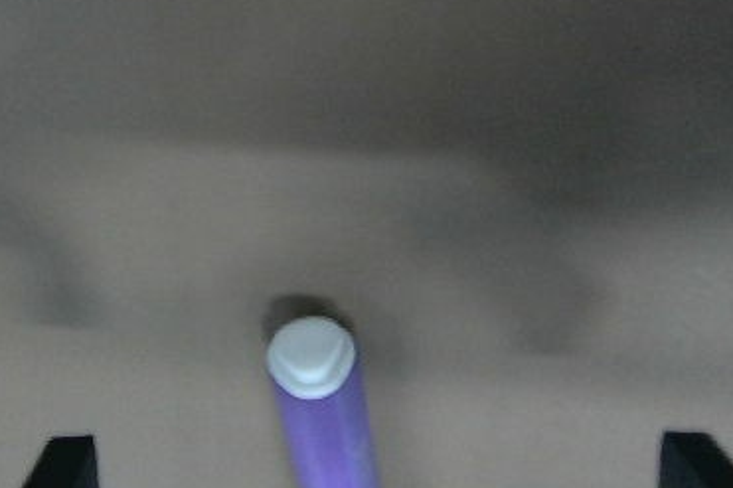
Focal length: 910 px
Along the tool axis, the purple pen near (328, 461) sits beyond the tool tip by 0.3 in.
